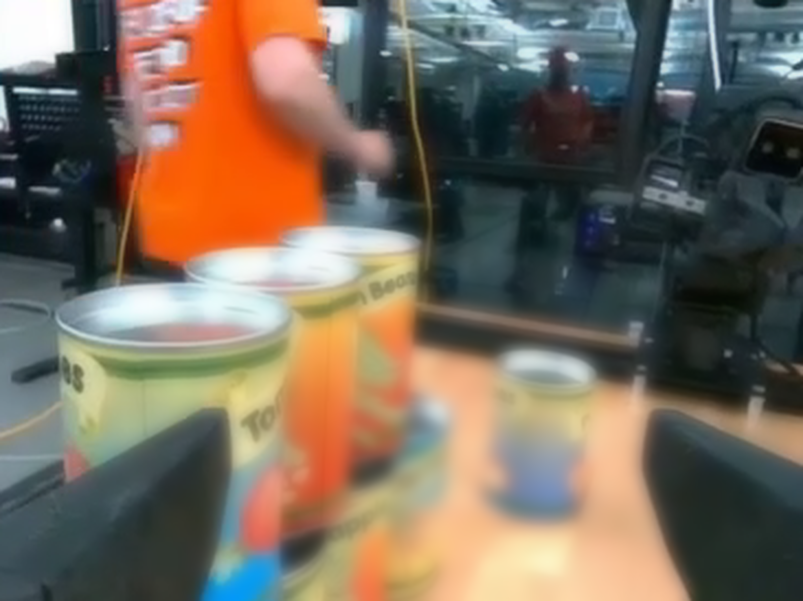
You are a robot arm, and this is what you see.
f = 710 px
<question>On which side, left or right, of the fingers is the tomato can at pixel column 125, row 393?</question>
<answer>left</answer>
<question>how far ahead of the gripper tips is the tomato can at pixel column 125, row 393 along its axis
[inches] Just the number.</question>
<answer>3</answer>
